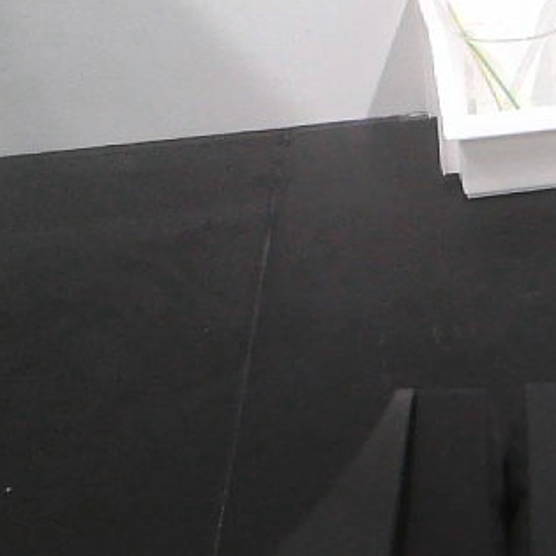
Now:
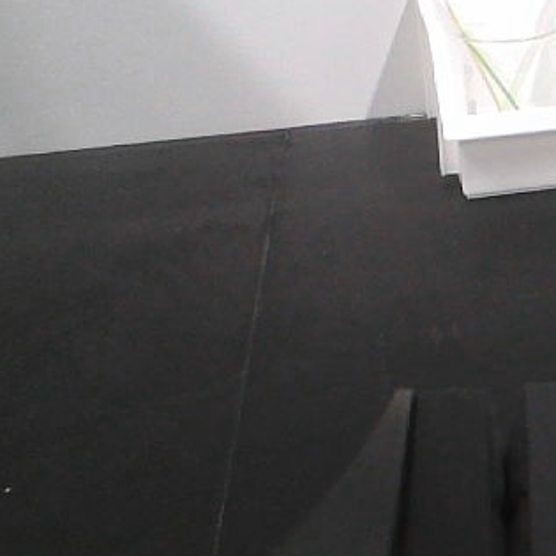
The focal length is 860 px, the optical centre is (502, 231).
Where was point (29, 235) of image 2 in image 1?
[29, 235]
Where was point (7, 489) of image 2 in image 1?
[7, 489]
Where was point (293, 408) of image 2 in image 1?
[294, 407]
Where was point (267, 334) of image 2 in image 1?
[267, 333]
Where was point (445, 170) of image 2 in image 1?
[446, 169]
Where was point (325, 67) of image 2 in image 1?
[326, 67]
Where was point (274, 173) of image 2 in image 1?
[274, 173]
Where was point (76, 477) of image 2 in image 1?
[76, 476]
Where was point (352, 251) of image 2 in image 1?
[352, 250]
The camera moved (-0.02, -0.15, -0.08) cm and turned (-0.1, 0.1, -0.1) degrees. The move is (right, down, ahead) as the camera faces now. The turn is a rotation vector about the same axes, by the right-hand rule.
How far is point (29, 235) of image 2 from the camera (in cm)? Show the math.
In image 1: (29, 235)
Lens distortion: small
Without the rotation = (29, 235) rotated by (0.1, -0.1, 0.1) degrees = (27, 233)
Disparity in x = 27 − 29 = -2 px, too small to triangulate
Estimated depth ≈ 60.6 cm
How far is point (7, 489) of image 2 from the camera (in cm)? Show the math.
In image 1: (7, 489)
Lens distortion: small
Without the rotation = (7, 489) rotated by (0.1, -0.1, 0.1) degrees = (5, 487)
Disparity in x = 5 − 7 = -2 px, too small to triangulate
Estimated depth ≈ 37.4 cm
